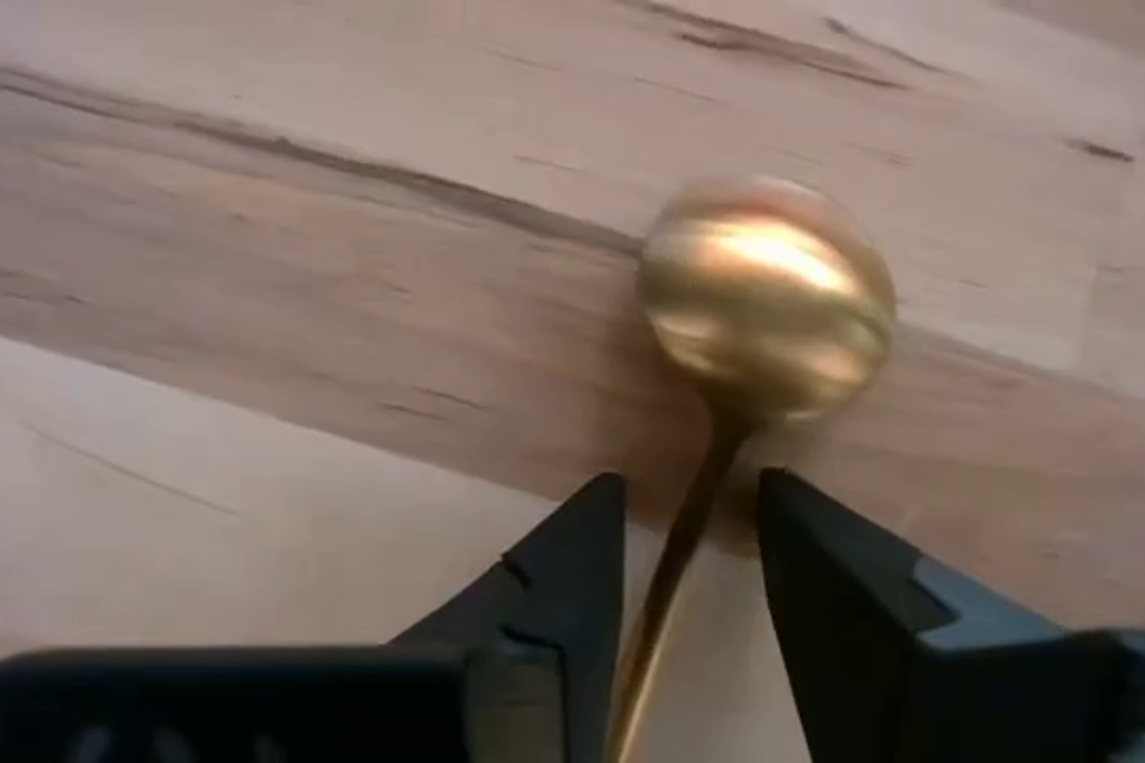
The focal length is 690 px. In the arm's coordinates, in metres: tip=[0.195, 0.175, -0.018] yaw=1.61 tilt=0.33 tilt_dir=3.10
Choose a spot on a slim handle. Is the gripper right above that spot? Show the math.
Slim handle: at (683, 556)
Going straight down, the gripper lands at: (694, 498)
Offset right in the picture ≈ -0.002 m
Offset up in the picture ≈ -0.007 m
Picture right, in the arm's axes = (cos(yaw), sin(yaw)) = (cos(1.61), sin(1.61)) = (-0.039, 0.999)
Picture up, in the arm's axes = (-sin(yaw), cos(yaw)) = (-0.999, -0.039)
Move = offset right × picture right + offset up × picture up = -0.002 × (-0.039, 0.999) + (-0.007) × (-0.999, -0.039) = (0.007, -0.002) m
Goal = tip + move = (0.195, 0.175) + (0.007, -0.002) = (0.202, 0.173) m
Distance to move = √(0.007² + (-0.002)²) = 0.007 m
Lined up (within 0.02 m)? 0.007 < 0.02, so yes
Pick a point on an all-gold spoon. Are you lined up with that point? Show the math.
All-gold spoon: at (770, 297)
Going straight down, the gripper lands at: (694, 498)
Offset right in the picture ≈ 0.008 m
Offset up in the picture ≈ 0.030 m
Picture right, in the arm's axes = (cos(yaw), sin(yaw)) = (cos(1.61), sin(1.61)) = (-0.039, 0.999)
Picture up, in the arm's axes = (-sin(yaw), cos(yaw)) = (-0.999, -0.039)
Move = offset right × picture right + offset up × picture up = 0.008 × (-0.039, 0.999) + 0.030 × (-0.999, -0.039) = (-0.030, 0.007) m
Goal = tip + move = (0.195, 0.175) + (-0.030, 0.007) = (0.165, 0.182) m
Distance to move = √((-0.030)² + 0.007²) = 0.031 m
Lined up (within 0.02 m)? 0.031 ≥ 0.02, so no
